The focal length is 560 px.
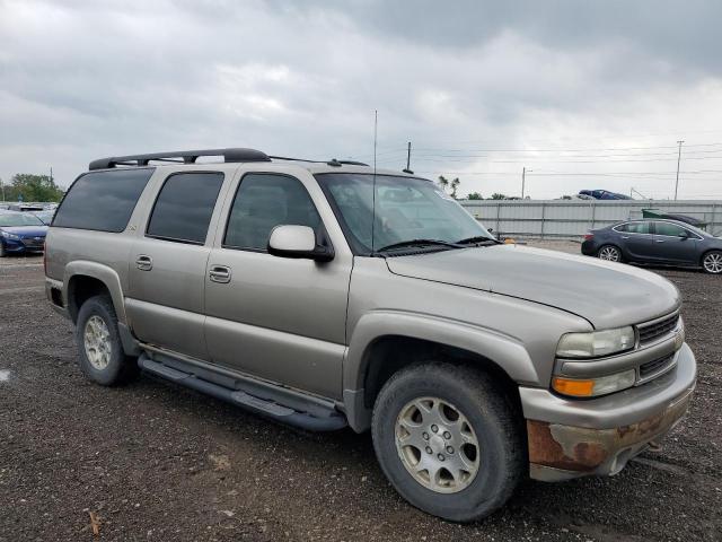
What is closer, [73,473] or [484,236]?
[73,473]

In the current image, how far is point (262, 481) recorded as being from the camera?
3248mm

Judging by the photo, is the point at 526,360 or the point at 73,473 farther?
the point at 73,473

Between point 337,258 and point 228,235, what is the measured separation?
99 cm

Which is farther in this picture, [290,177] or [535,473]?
[290,177]

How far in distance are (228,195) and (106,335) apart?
6.38 feet

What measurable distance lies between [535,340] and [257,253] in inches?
71.4

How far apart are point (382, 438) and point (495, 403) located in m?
0.69

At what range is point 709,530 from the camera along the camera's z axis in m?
2.77

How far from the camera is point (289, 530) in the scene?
276cm

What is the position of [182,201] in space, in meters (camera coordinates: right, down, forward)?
(-1.34, -0.52, 4.18)

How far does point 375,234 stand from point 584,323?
4.25ft

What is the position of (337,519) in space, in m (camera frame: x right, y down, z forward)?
(-0.12, 1.28, 2.86)

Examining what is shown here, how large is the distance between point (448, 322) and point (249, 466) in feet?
5.37

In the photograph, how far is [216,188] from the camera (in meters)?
3.95

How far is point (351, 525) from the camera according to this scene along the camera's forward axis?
2807 mm

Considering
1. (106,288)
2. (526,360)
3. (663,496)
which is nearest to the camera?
(526,360)

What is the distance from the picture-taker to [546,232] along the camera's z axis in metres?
30.5

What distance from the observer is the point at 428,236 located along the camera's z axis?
3453 millimetres

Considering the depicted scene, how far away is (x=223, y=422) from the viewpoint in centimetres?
410

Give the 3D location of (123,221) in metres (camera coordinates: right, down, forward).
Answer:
(-1.95, -0.40, 4.58)

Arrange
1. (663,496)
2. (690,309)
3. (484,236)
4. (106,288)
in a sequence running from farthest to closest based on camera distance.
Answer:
(690,309) > (106,288) > (484,236) > (663,496)

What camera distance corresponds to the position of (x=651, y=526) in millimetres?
2801
